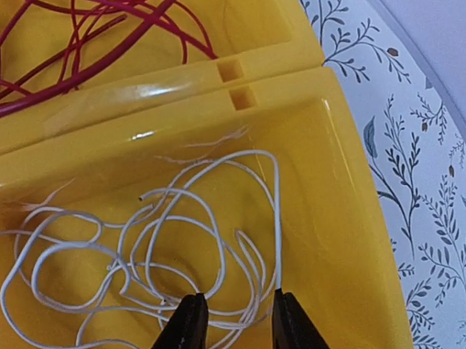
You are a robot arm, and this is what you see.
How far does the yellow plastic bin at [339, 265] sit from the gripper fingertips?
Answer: around 43 mm
